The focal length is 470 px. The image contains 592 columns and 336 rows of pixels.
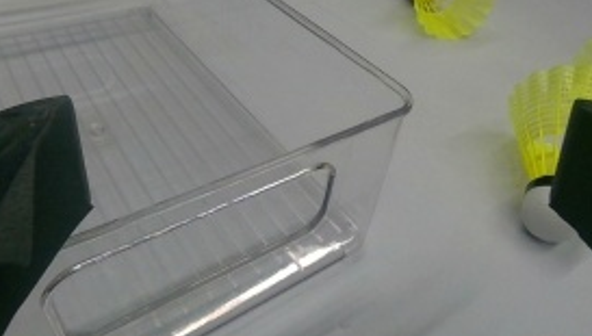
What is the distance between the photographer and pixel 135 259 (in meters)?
0.133

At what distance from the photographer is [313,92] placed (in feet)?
0.663

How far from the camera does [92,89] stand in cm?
26.5

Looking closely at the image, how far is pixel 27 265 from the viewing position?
2.79 inches

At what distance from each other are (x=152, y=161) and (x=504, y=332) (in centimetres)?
17.1

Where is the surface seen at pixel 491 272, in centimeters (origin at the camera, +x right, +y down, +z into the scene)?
(8.4, 4.5, 20.4)

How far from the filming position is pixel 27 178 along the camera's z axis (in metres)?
0.070

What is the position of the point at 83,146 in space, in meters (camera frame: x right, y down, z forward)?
(-0.105, -0.011, 0.231)

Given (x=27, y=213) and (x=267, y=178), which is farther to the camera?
(x=267, y=178)

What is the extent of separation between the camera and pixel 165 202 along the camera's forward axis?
11.4cm

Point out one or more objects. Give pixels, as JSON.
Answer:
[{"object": "clear box", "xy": [293, 263]}]

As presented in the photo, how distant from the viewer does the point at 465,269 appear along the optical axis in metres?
0.203

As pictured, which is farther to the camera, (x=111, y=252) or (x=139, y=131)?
(x=139, y=131)

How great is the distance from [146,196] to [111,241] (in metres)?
0.109

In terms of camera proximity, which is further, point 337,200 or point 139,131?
point 139,131

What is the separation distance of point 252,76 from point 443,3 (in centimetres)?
19.9

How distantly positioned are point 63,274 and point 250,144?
150 mm

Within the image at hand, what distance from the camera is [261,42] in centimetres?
22.2
